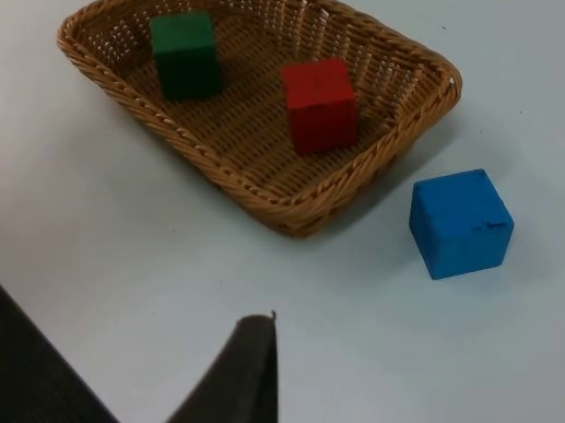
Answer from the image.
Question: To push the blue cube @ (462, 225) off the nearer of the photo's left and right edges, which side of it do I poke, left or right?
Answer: Left.

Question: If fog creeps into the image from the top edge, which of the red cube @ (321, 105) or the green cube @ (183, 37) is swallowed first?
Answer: The green cube.

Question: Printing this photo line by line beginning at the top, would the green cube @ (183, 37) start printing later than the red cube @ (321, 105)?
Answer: No.

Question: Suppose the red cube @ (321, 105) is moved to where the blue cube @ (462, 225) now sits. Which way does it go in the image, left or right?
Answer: Right.

